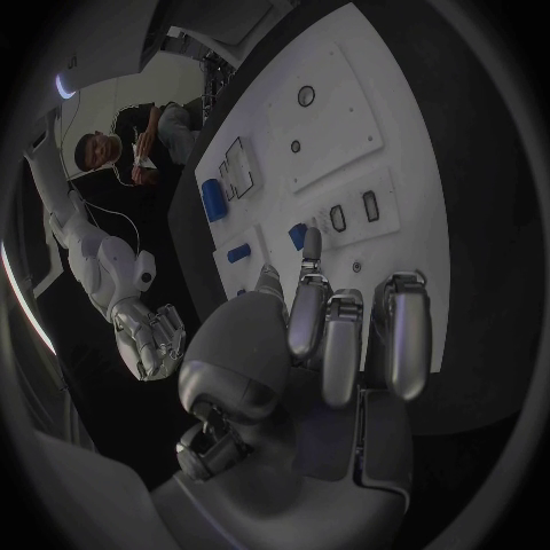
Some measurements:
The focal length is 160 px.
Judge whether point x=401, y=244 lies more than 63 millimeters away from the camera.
Yes
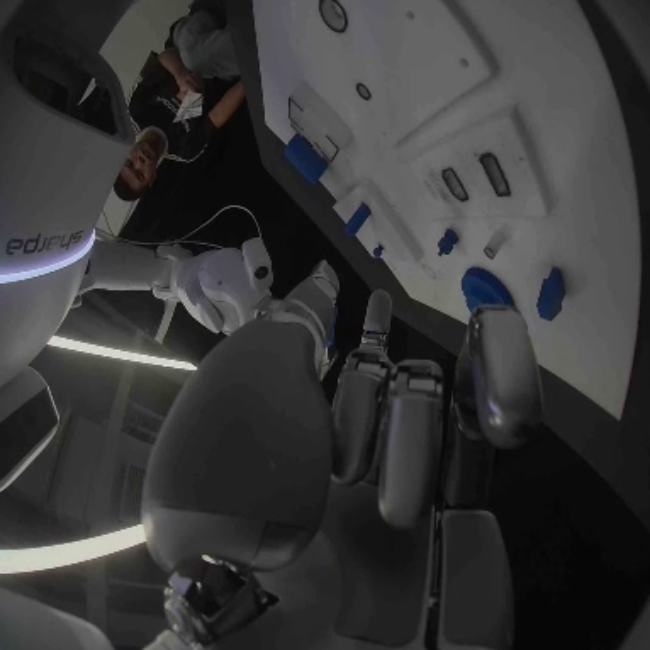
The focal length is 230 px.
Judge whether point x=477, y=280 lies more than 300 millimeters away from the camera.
No
